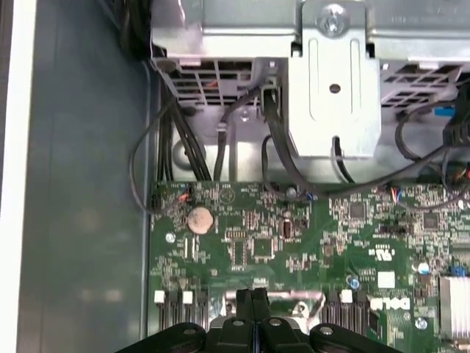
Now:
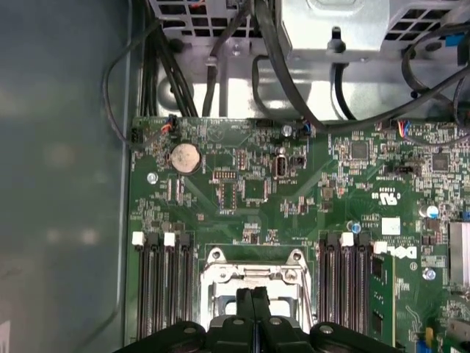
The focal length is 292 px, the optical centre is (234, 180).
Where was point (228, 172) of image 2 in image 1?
[239, 232]
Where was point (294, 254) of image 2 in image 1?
[299, 306]
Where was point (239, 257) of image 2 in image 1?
hidden
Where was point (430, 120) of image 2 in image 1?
[421, 182]
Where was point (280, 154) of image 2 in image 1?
[286, 218]
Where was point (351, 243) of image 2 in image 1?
[350, 300]
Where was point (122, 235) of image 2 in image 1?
[143, 291]
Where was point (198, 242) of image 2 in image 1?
[212, 296]
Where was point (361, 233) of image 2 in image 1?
[359, 289]
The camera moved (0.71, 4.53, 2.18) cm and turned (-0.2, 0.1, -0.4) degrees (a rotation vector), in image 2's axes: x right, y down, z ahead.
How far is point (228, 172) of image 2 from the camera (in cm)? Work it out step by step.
Match in image 1: (239, 232)
Lens distortion: small
Corrected for the turn = (239, 232) rotated by (0.2, -0.1, 0.4) degrees = (238, 231)
Disparity in y = 231 - 172 = 59 px
Pixels from centre = 231 - 180 = 51 px
Depth = (focal length × move down - pixels from centre × move ahead) / disparity = (292 × 4.53 - 51 × 2.18) / 59 = (1322.76 - 111.18) / 59 = 1211.58 / 59 = 20.5 cm
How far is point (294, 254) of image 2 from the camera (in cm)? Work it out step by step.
Match in image 1: (299, 306)
Lens distortion: small
Corrected for the turn = (299, 306) rotated by (0.2, -0.1, 0.4) degrees = (297, 305)
Disparity in y = 305 - 254 = 51 px
Pixels from centre = 305 - 180 = 125 px
Depth = (focal length × move down - pixels from centre × move ahead) / disparity = (292 × 4.53 - 125 × 2.18) / 51 = (1322.76 - 272.5) / 51 = 1050.26 / 51 = 20.6 cm
